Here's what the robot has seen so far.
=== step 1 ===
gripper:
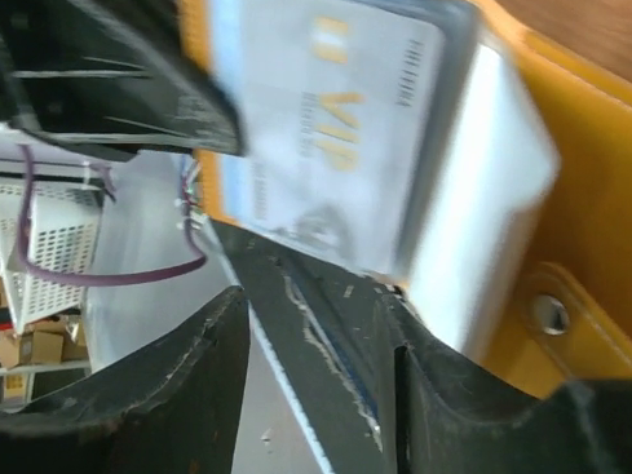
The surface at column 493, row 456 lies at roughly 4cm from the camera.
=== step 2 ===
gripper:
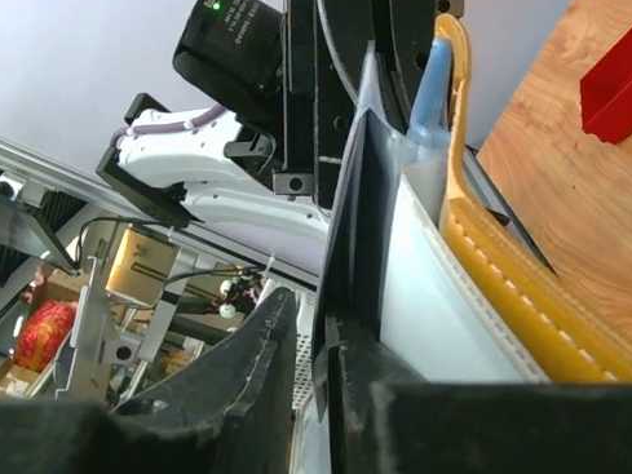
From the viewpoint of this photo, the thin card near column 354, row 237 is 15cm away.
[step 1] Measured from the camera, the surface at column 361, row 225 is 17cm away.
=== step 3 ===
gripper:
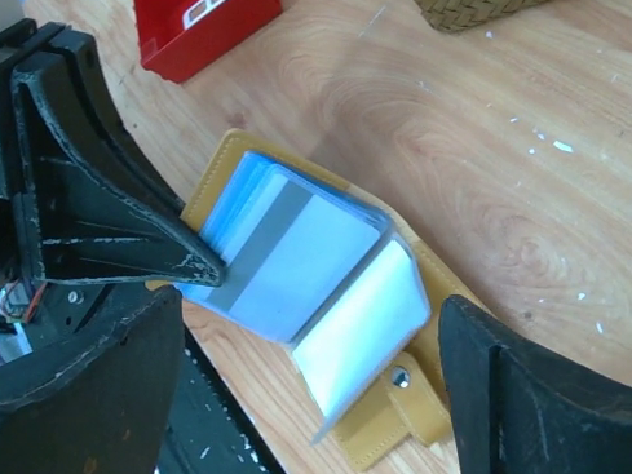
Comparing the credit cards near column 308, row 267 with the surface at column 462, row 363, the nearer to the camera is the surface at column 462, row 363.
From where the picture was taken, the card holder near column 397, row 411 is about 25cm away.
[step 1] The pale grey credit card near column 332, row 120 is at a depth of 15cm.
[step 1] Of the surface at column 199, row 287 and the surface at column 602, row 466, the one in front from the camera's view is the surface at column 602, row 466.
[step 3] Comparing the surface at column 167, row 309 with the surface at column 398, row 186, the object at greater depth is the surface at column 398, row 186.
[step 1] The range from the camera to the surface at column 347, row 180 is 16cm.
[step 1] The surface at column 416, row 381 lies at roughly 8cm from the camera.
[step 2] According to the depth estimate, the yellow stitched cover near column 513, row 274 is 10cm from the camera.
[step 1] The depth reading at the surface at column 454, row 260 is 13cm.
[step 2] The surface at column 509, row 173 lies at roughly 60cm from the camera.
